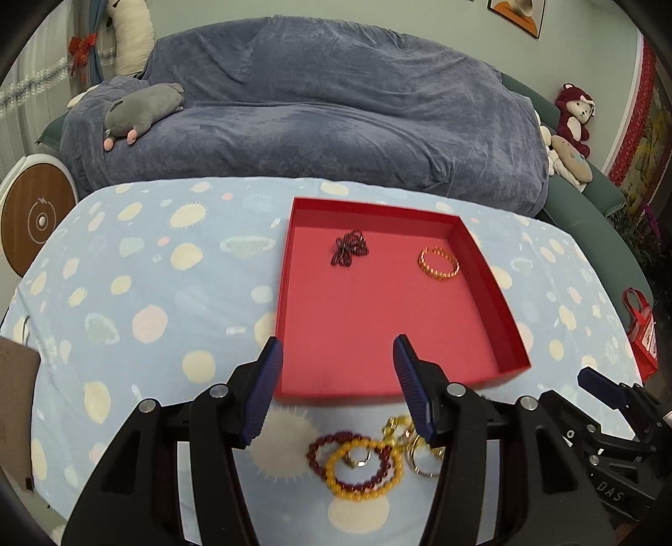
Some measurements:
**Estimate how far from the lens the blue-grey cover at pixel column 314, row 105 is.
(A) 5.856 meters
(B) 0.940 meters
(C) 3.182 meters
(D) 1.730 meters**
B

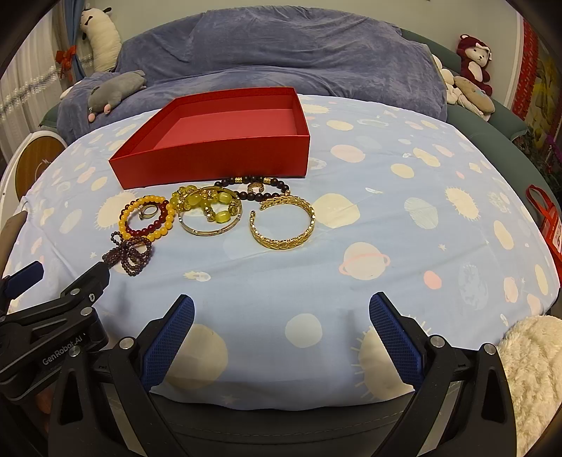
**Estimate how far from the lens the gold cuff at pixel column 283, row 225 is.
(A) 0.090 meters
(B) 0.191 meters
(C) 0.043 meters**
B

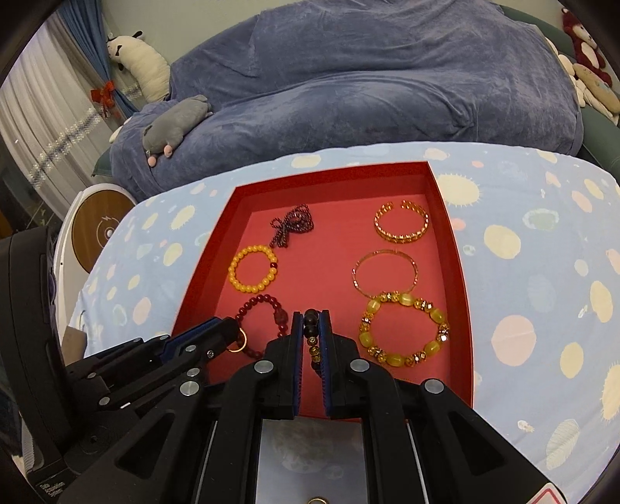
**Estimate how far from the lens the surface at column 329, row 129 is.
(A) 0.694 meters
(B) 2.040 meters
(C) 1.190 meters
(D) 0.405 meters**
A

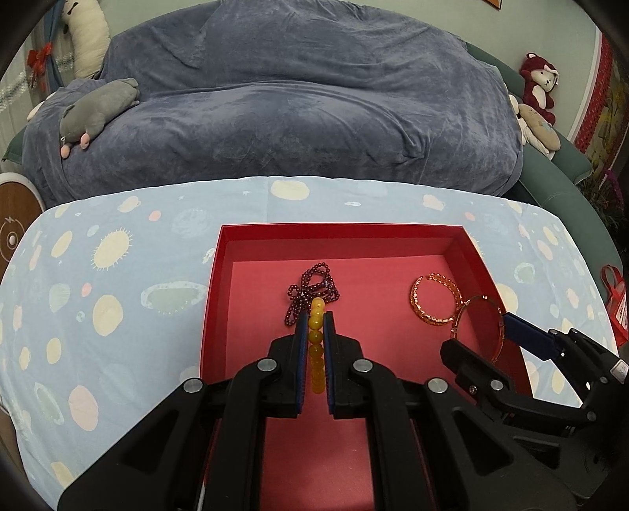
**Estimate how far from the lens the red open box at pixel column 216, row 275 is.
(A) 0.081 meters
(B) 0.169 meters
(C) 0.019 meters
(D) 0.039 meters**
B

